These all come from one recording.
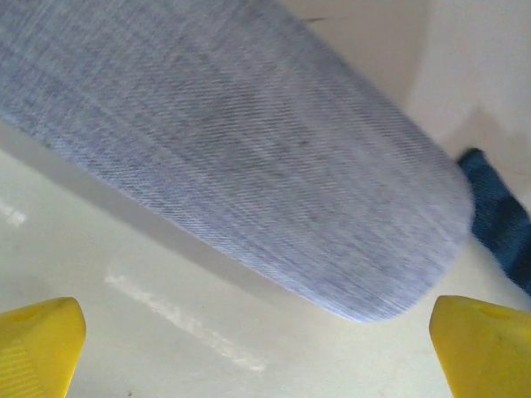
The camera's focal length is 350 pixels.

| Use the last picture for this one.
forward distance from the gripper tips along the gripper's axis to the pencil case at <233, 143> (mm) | 15 |
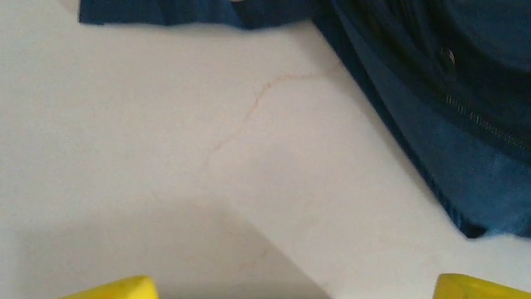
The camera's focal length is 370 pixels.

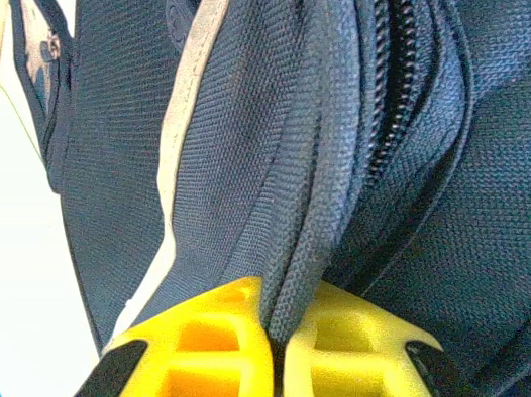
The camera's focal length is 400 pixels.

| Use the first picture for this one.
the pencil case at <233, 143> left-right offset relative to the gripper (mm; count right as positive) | -6 |
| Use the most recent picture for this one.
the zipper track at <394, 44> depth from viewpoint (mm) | 73 |
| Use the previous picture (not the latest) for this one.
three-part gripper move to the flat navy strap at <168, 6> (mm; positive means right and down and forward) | [-78, -56, 170] |
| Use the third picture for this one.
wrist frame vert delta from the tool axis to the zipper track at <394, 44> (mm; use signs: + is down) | -58 |
